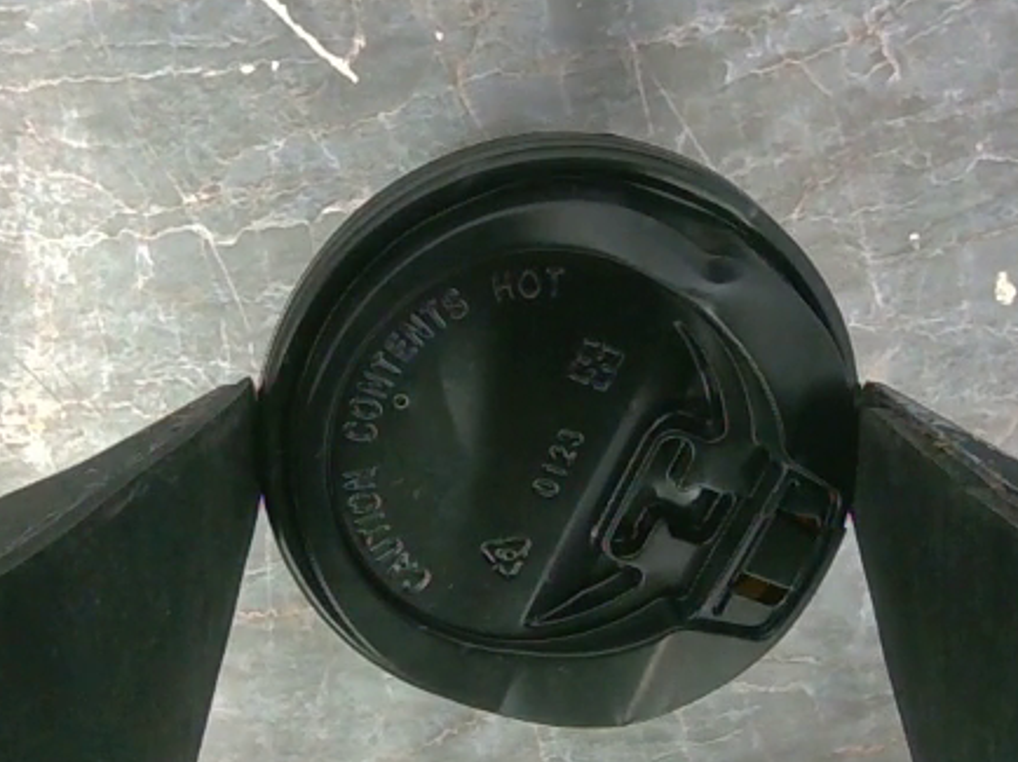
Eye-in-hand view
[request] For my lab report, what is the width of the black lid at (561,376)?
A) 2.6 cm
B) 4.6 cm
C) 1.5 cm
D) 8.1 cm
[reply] D
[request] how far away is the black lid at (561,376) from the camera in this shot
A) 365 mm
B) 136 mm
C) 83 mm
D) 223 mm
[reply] B
